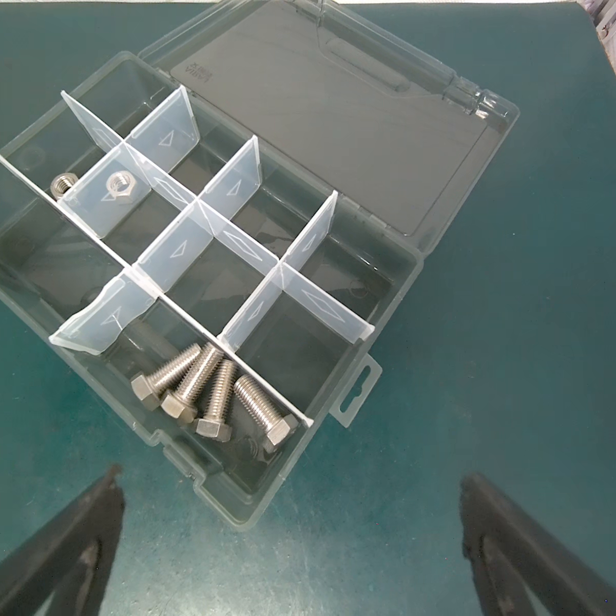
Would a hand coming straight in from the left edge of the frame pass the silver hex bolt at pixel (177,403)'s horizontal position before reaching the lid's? Yes
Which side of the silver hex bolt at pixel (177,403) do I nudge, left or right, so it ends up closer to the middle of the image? Left
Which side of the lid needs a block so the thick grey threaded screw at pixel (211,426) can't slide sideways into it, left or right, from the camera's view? Left
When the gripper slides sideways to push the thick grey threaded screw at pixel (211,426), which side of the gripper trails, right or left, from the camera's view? Right
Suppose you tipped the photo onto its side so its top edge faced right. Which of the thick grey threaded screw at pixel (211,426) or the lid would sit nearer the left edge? The thick grey threaded screw
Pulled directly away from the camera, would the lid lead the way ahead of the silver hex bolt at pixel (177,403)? Yes
